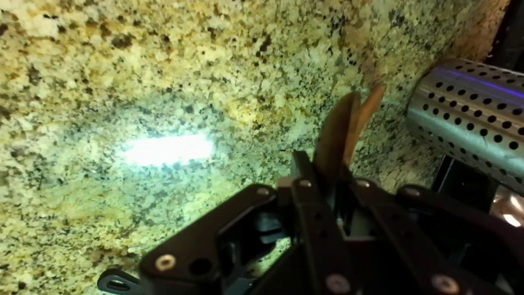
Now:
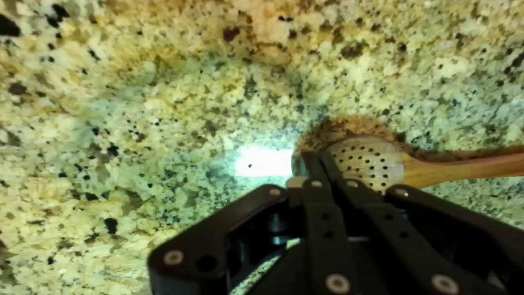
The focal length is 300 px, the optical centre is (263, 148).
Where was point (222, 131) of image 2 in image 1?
[16, 114]
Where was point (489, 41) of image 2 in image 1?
[236, 33]
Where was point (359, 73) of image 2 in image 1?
[134, 59]
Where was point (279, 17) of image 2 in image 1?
[44, 15]
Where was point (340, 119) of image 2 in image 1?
[130, 97]
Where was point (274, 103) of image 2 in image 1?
[62, 87]
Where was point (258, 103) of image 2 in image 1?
[45, 87]
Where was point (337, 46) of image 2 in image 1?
[107, 39]
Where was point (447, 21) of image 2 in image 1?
[196, 17]
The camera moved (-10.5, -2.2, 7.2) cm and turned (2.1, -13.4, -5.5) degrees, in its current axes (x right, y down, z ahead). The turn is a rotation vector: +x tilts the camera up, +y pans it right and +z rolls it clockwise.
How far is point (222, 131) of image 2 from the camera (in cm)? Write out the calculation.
In image 1: (16, 114)
Lens distortion: small
Corrected for the turn = (16, 114) rotated by (-2.1, 13.4, 5.5) degrees = (120, 112)
Shift in x = 120 - 222 = -102 px
Pixels from centre = 120 - 263 = -143 px
Depth = (focal length * move right - pixels from centre * move ahead) / shift = (300 * (-10.5) - (-143) * 7.2) / (-102) = (-3150 - (-1029.6)) / (-102) = -2120.4 / (-102) = 20.8 cm
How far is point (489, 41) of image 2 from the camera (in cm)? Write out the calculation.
In image 1: (236, 33)
Lens distortion: small
Corrected for the turn = (236, 33) rotated by (-2.1, 13.4, 5.5) degrees = (317, 46)
Shift in x = 317 - 489 = -172 px
Pixels from centre = 317 - 263 = 54 px
Depth = (focal length * move right - pixels from centre * move ahead) / shift = (300 * (-10.5) - 54 * 7.2) / (-172) = (-3150 - 388.8) / (-172) = -3538.8 / (-172) = 20.6 cm
